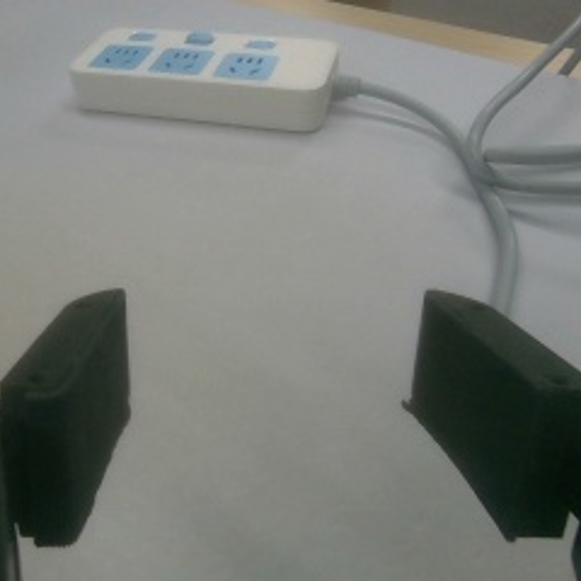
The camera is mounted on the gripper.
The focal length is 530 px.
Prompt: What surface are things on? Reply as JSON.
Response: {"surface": "table with a white covering"}

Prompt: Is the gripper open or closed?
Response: The gripper is open.

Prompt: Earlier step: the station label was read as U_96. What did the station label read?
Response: The station label read U_96.

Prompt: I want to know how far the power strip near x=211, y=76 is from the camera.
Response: 0.315 meters.

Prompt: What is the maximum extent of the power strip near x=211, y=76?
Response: 0.163 meters.

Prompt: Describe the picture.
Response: A white power strip with blue sockets and a grey cord lies on a white surface, with two dark gripper fingers in the foreground.

